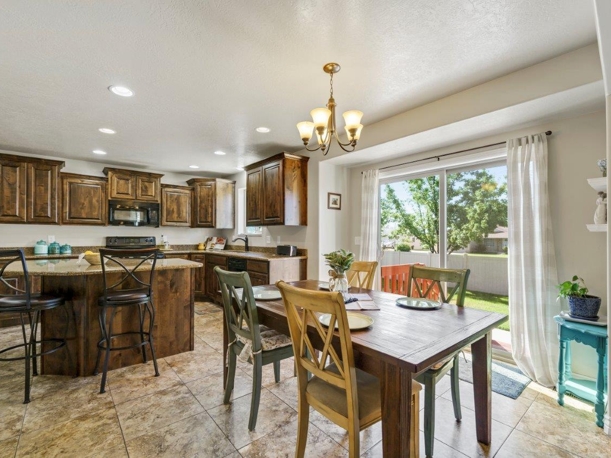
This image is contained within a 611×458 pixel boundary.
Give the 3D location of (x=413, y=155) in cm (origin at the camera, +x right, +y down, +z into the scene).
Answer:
(135, -92, 372)

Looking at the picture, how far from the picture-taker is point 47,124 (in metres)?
3.45

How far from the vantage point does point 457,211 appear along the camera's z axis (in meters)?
3.38

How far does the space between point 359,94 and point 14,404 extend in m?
3.56

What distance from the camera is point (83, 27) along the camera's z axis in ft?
6.08

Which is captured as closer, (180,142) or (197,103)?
(197,103)

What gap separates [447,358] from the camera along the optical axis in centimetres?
159

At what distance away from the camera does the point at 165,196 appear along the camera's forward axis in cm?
564

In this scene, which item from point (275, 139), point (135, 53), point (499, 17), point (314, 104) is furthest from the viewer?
point (275, 139)

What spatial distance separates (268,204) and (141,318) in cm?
222

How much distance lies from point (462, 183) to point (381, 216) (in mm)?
1164

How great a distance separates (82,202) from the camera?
16.1ft

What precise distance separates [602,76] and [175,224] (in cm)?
589

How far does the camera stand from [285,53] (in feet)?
6.78

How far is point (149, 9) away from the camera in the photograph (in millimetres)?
1697

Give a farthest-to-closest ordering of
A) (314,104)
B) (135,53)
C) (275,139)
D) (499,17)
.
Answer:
(275,139) → (314,104) → (135,53) → (499,17)

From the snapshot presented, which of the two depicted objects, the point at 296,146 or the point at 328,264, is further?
the point at 296,146

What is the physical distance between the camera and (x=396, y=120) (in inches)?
123

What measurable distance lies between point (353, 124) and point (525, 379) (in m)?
2.58

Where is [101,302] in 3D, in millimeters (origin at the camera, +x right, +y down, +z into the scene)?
(-1641, 589, 2477)

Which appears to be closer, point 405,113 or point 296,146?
point 405,113

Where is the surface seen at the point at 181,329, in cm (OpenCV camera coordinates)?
(-127, 103, 314)

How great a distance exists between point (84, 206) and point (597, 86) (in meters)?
6.25
